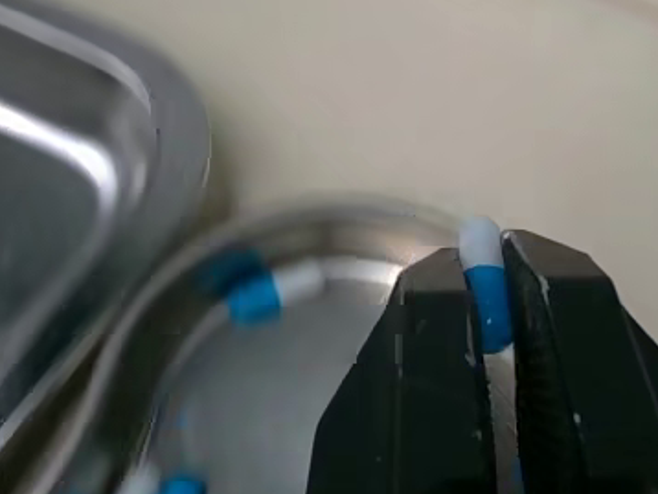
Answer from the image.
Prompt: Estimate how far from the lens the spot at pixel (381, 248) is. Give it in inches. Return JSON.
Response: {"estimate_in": 6.7}

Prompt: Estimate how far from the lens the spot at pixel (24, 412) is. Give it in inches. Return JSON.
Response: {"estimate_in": 5.7}

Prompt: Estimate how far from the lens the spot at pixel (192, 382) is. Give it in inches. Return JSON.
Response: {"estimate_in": 6.5}

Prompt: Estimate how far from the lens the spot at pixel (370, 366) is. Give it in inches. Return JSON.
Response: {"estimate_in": 2.9}

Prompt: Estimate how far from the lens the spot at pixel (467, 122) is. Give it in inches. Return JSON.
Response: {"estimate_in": 8.2}

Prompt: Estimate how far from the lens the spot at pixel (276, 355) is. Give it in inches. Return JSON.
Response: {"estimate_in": 6.7}

